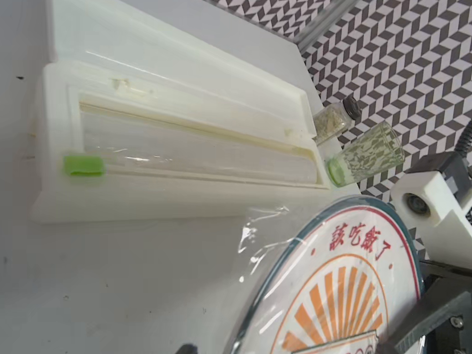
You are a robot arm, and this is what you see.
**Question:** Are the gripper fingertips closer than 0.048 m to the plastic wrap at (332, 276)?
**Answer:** No

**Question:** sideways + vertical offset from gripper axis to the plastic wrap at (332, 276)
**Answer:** 0.036 m right, 0.025 m down

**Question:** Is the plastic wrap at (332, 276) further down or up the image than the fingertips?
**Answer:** Up

